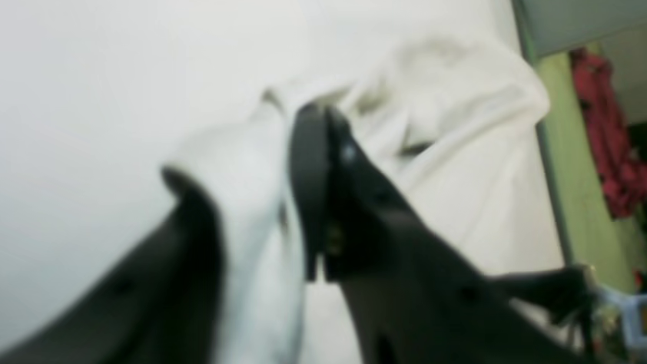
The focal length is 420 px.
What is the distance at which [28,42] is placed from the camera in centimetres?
13.4

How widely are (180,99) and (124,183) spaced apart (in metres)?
0.044

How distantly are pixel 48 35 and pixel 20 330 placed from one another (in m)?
0.099

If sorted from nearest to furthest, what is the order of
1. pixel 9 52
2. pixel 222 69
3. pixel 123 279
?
pixel 123 279 → pixel 9 52 → pixel 222 69

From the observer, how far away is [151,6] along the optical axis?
169 millimetres

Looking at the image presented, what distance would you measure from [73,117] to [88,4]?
0.152 feet

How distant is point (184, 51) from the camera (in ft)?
0.582

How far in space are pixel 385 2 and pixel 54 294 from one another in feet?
0.948

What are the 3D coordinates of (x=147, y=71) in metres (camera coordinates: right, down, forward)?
(-0.072, -0.045, 0.163)

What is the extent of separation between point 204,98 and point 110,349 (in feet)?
0.474

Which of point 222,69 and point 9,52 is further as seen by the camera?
point 222,69

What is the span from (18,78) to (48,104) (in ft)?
0.039

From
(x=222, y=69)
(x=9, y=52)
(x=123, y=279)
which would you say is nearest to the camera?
(x=123, y=279)

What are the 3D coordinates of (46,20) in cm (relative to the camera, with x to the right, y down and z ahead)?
(-9.9, -5.8, 13.9)

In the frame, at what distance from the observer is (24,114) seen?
0.130m

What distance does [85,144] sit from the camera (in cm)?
14.3

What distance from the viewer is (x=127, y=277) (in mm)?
66

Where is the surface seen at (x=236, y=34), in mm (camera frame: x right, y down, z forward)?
(-43, -73, 200)

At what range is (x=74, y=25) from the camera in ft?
0.476

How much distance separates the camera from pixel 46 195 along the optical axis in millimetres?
134

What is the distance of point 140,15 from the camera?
165mm

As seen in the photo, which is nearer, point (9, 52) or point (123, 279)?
point (123, 279)

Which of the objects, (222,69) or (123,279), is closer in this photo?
(123,279)
